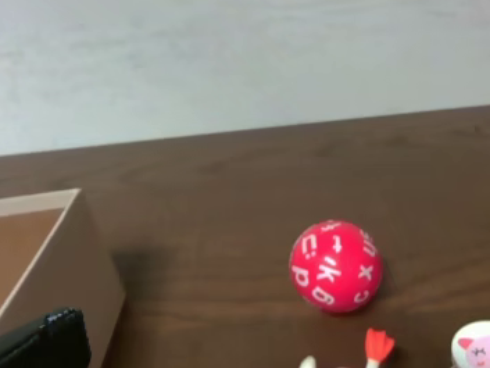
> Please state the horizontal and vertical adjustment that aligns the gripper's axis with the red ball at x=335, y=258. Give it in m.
Go 0.025 m right and 0.090 m down.
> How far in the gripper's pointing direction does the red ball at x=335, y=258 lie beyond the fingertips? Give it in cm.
16.7 cm more.
